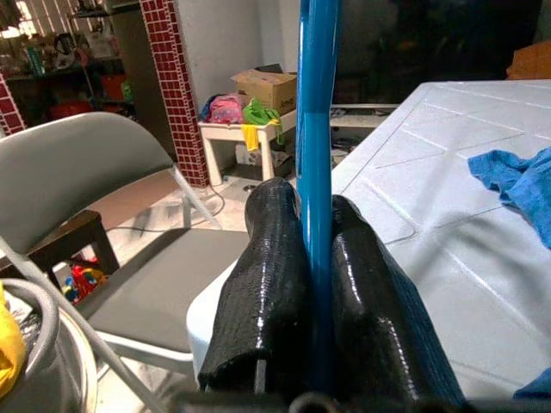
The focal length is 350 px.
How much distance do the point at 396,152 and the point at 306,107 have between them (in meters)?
0.323

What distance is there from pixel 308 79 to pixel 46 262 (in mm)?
1071

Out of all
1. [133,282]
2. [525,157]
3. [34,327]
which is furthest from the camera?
[133,282]

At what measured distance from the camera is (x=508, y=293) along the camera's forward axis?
18.1 centimetres

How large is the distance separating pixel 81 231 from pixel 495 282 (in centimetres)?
107.5

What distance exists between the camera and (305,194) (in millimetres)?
75

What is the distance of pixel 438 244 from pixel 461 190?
8.3cm

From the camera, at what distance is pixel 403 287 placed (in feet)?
0.200

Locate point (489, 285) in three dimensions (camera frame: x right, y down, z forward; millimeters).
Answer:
(116, 45, 188)

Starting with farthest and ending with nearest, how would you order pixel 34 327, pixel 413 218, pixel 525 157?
pixel 34 327, pixel 525 157, pixel 413 218

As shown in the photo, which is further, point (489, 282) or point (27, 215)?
point (27, 215)

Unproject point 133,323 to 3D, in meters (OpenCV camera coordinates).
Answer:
(-0.267, 0.230, 0.659)

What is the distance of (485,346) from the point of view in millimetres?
153

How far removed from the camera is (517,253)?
0.209 meters

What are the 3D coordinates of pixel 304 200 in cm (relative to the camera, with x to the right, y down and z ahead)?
(0.6, -0.1, 7.5)

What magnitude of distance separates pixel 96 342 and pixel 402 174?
569mm

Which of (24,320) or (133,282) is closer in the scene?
(24,320)

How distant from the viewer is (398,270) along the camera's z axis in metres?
0.065

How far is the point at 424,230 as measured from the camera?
0.787 feet

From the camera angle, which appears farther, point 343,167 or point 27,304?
point 27,304

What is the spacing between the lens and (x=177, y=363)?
22.58 inches

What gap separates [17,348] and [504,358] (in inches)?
16.13

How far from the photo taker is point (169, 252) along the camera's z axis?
2.884 feet
